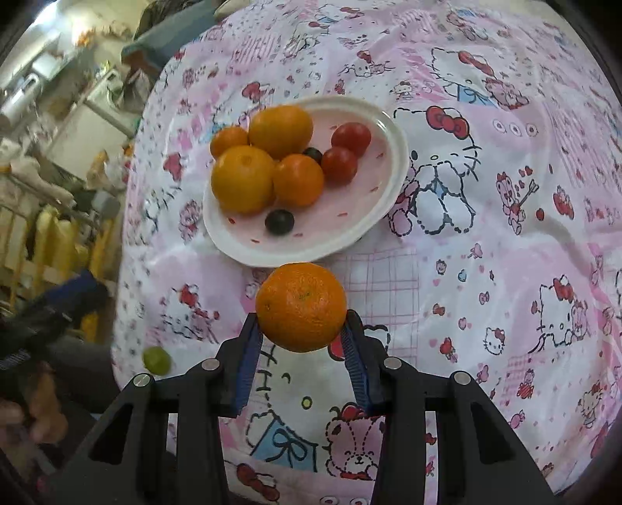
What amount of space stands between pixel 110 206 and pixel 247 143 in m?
1.840

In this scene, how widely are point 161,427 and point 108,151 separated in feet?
9.010

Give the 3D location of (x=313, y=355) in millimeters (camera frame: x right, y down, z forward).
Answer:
(8, 69, 162)

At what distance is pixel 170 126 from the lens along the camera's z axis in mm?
311

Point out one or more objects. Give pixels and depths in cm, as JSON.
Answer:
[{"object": "mandarin", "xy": [301, 307], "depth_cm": 10.2}, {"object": "white plate", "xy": [380, 194], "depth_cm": 16.5}]

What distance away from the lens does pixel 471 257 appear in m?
0.134

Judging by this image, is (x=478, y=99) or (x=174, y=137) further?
(x=174, y=137)

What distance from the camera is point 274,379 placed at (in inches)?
6.49

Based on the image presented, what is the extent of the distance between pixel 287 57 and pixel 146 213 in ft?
1.089

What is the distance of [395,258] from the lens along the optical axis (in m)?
0.157

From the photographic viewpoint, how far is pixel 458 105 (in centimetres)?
16.2

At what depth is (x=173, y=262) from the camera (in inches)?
9.29

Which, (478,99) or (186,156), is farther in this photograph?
(186,156)

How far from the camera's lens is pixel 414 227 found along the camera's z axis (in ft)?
0.511

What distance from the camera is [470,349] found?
11.1 centimetres

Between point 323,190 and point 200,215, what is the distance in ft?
0.459

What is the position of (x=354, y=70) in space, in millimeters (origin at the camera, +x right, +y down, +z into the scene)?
(68, -242, 231)

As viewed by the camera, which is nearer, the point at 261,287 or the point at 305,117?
the point at 261,287
